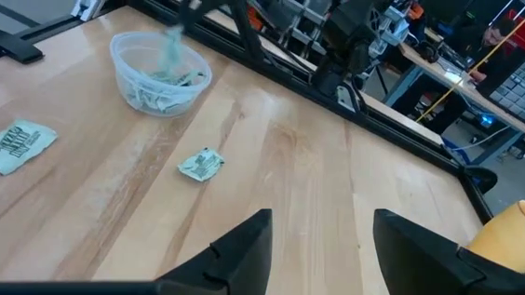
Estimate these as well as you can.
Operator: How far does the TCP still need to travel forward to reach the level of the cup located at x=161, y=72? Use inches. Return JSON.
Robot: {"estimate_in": 11.3}
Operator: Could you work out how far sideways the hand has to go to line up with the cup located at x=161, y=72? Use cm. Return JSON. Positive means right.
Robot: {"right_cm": -17.2}
